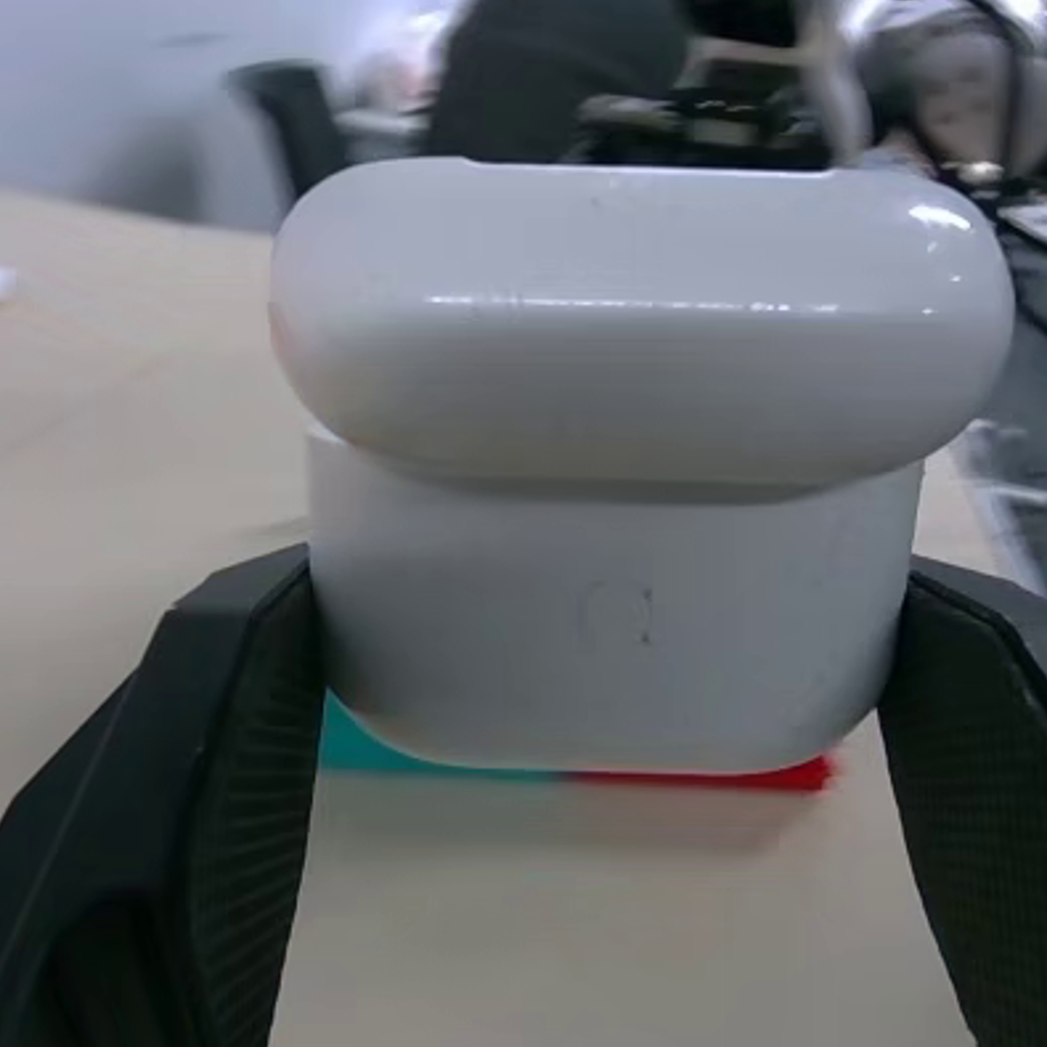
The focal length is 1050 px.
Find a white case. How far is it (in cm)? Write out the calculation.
Position in the image: (632, 491)
Edges: (308, 460), (920, 476)
Apparent span = sqrt((920 - 308)^2 + (476 - 460)^2) = 612 px
Actual span ≈ 5.0 cm
Depth = focal length * actual span / apparent span = 1050 * 5.0 / 612 = 8.6 cm
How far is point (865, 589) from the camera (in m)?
0.085
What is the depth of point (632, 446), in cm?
7.6
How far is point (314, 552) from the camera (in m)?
0.091
